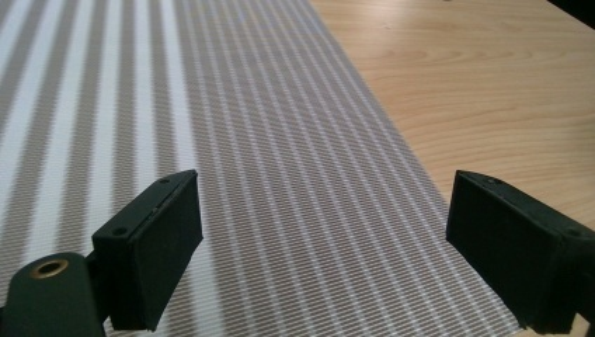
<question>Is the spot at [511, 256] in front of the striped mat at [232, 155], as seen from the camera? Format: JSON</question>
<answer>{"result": true}</answer>
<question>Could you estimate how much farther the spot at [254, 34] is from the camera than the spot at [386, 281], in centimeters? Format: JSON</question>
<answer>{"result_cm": 12.9}</answer>
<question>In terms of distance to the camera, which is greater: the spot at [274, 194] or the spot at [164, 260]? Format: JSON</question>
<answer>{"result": "spot at [274, 194]"}</answer>
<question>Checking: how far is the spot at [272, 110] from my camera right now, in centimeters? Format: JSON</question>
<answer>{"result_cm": 22.5}</answer>
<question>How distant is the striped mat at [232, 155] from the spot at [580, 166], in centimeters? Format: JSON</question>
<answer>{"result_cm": 28.6}</answer>
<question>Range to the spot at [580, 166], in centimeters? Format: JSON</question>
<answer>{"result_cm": 25.4}</answer>
